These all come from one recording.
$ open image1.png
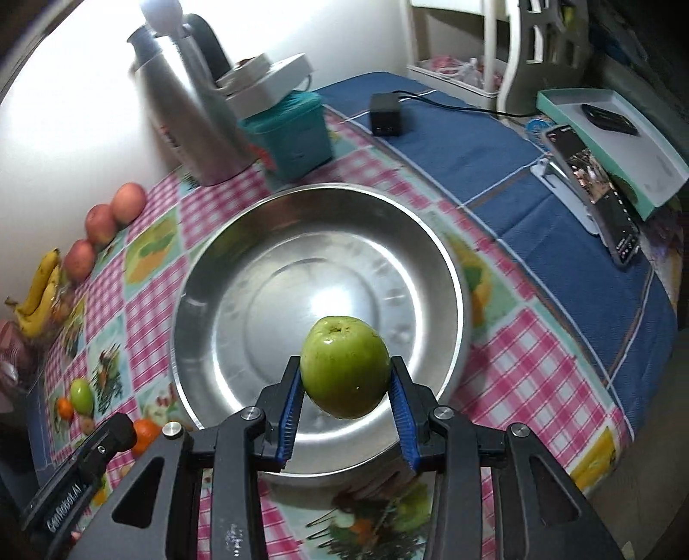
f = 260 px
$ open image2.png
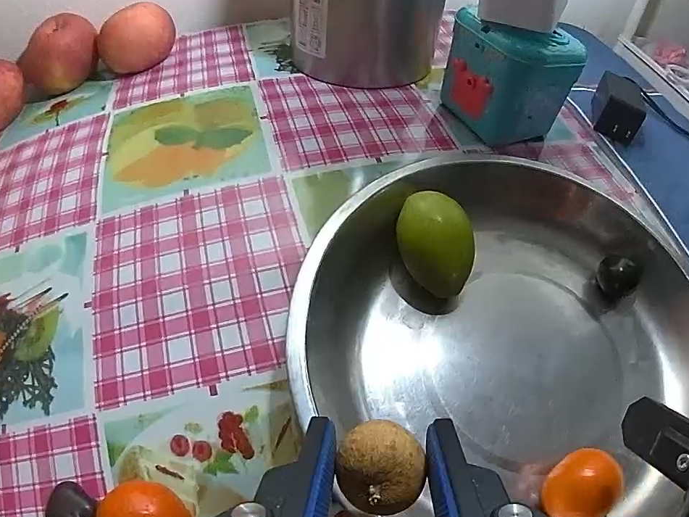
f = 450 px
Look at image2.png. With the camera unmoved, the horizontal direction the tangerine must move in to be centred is right.
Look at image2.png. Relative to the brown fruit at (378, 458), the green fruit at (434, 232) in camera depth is farther.
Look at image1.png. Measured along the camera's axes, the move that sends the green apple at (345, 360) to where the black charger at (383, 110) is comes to 5 centimeters right, 24 centimeters up and 16 centimeters forward.
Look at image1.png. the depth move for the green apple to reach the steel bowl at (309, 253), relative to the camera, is farther
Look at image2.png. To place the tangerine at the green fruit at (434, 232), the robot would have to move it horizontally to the right in the image.
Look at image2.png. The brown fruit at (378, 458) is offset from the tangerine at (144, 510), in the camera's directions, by 8 centimeters right, 3 centimeters up and 2 centimeters back.
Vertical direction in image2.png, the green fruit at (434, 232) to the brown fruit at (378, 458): down.
